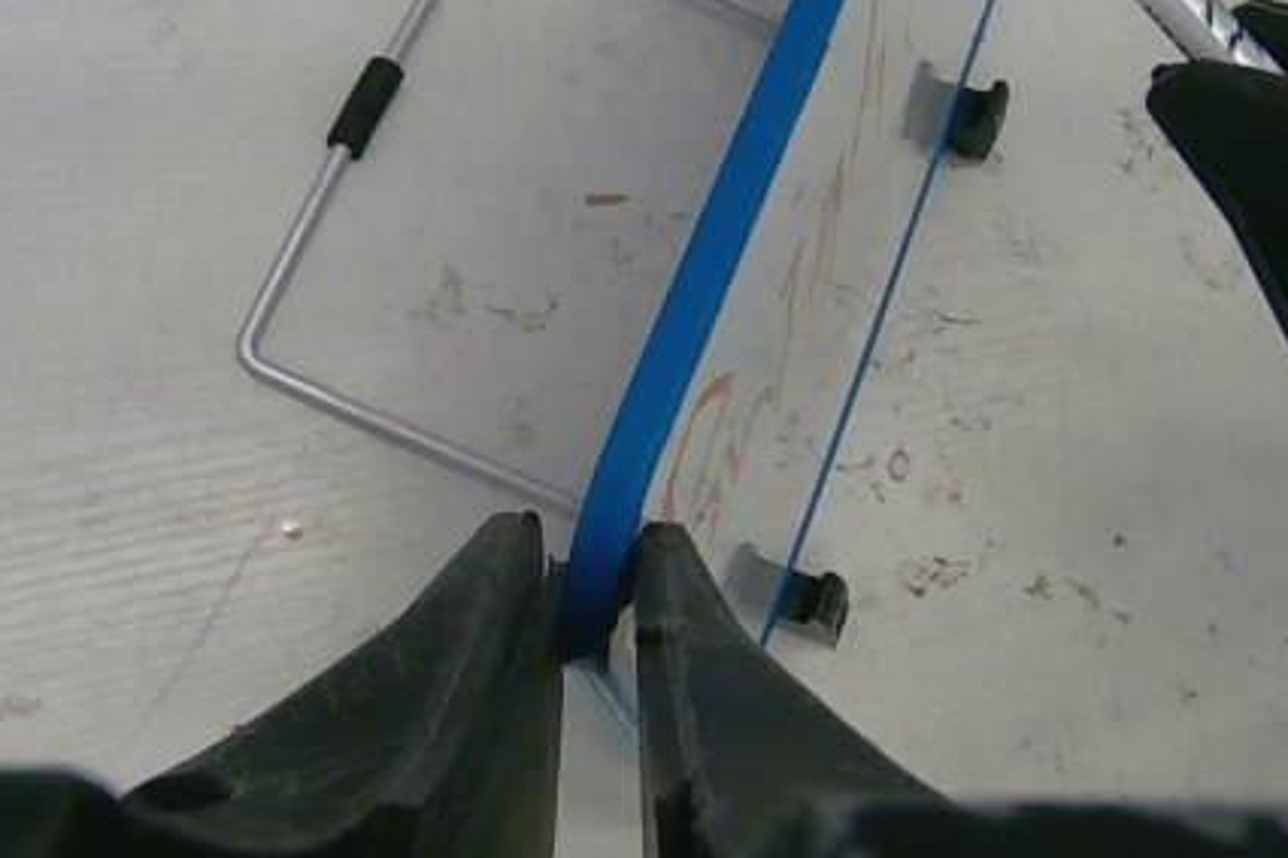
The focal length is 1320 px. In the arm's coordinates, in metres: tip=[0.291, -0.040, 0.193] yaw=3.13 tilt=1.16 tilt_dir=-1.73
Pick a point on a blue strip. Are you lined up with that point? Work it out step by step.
Blue strip: pixel (637, 435)
Spot straight below the gripper: (590, 547)
Gap right in the image ≈ -0.001 m
Gap up in the image ≈ 0.008 m
Image right, in the arm's axes = (cos(yaw), sin(yaw)) = (cos(3.13), sin(3.13)) = (-1.000, 0.012)
Image up, in the arm's axes = (-sin(yaw), cos(yaw)) = (-0.012, -1.000)
Move = gap right · image right + gap up · image up = -0.001 · (-1.000, 0.012) + 0.008 · (-0.012, -1.000) = (0.001, -0.008) m
Target = tip + move = (0.291, -0.040) + (0.001, -0.008) = (0.292, -0.048) m
Length of the move = √(0.001² + (-0.008)²) = 0.008 m
Lined up (within 0.02 m)? 0.008 < 0.02, so yes
